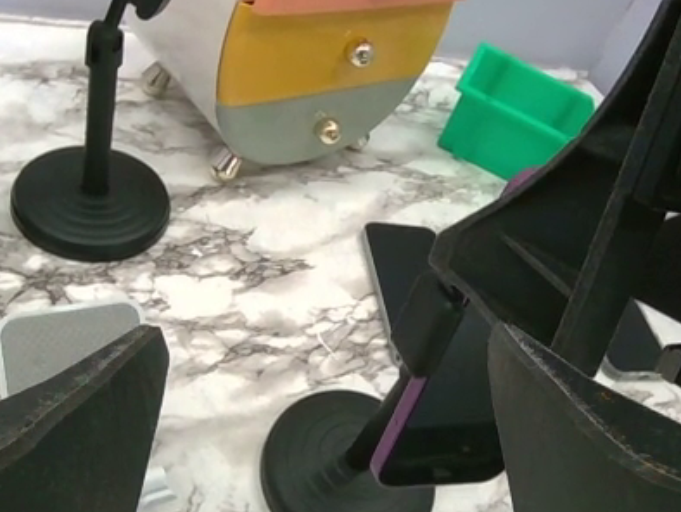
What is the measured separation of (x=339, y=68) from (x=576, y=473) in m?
0.479

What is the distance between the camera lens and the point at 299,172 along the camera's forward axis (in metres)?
0.624

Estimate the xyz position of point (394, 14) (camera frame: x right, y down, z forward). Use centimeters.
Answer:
(4.2, -18.8, 52.5)

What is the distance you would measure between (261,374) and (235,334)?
0.036 metres

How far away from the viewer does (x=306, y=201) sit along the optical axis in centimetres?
59.7

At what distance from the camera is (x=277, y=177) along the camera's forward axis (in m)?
0.607

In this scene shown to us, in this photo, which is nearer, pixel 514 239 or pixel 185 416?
pixel 514 239

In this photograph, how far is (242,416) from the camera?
1.432 feet

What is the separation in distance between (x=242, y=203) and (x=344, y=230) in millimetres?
90

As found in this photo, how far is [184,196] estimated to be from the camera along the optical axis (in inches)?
21.88

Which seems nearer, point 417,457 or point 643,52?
point 643,52

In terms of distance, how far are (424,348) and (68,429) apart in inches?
6.96

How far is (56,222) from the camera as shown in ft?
1.569

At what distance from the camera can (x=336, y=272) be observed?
1.803 feet

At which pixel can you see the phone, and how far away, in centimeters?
[443,412], 28.1 centimeters

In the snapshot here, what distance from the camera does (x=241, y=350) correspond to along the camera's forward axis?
1.544 feet

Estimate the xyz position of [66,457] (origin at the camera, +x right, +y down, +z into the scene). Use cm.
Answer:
(-4.0, 2.9, 10.0)

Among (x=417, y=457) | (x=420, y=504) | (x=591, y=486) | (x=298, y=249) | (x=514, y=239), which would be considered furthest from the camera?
(x=298, y=249)
